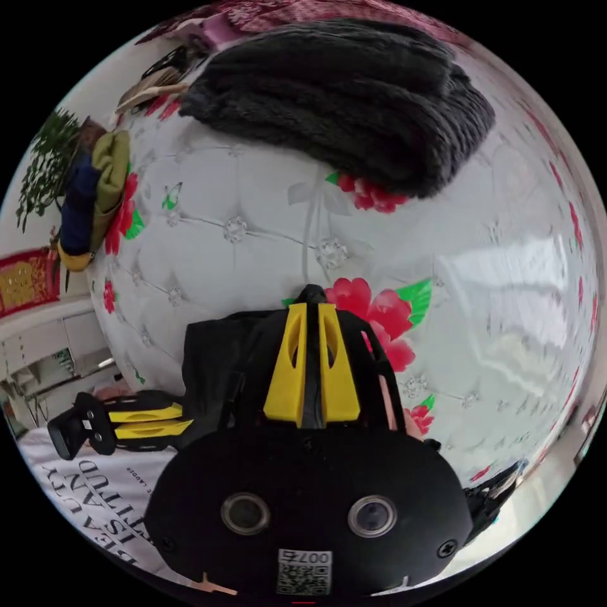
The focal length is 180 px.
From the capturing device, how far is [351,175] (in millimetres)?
142

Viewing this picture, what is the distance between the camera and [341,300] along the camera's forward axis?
0.16 metres

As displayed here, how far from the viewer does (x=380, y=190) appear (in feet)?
0.45
